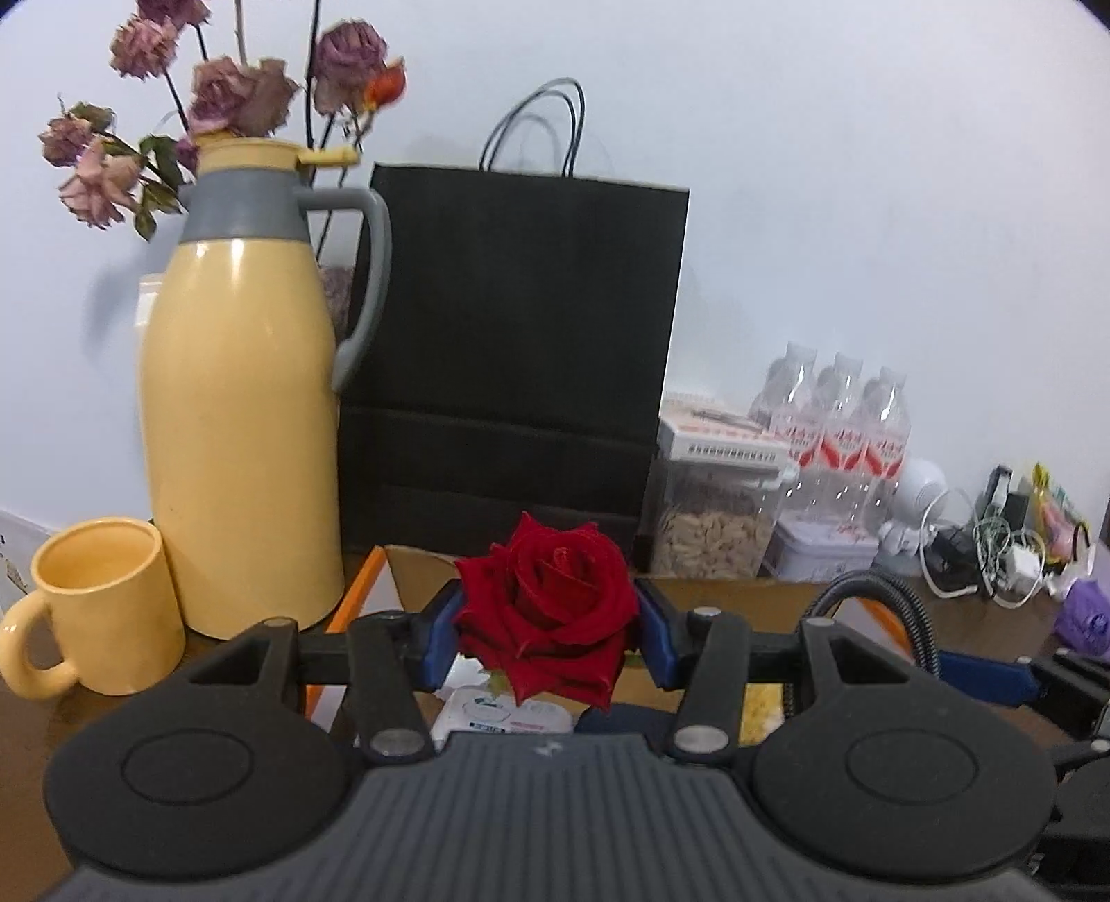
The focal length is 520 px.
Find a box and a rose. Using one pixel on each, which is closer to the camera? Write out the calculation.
Box: pixel (389, 563), depth ~ 29.9 cm
Rose: pixel (547, 617), depth ~ 12.3 cm
Depths: 12.3 < 29.9
Answer: rose
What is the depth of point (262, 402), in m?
0.26
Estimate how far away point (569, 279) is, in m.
0.37
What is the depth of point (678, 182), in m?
0.44
